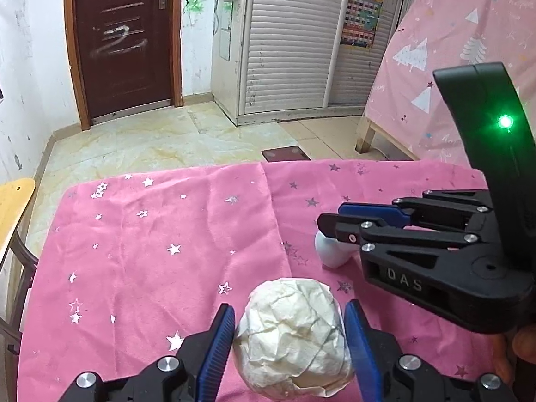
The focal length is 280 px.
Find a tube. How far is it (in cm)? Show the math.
Position in the image: (331, 251)
Endpoints: (314, 246), (349, 259)
Span in pixels = √((349 − 314)² + (259 − 246)²) = 37 px
Actual span ≈ 2.9 cm
Distance from the camera = focal length × actual span / span in pixels = 280 × 2.9 / 37 = 21.9 cm
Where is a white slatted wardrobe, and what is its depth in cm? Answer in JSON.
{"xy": [296, 17], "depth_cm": 146.1}
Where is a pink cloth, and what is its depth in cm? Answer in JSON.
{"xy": [157, 248], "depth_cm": 21.4}
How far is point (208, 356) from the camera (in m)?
0.08
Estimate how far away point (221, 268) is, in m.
0.21
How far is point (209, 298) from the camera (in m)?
0.19
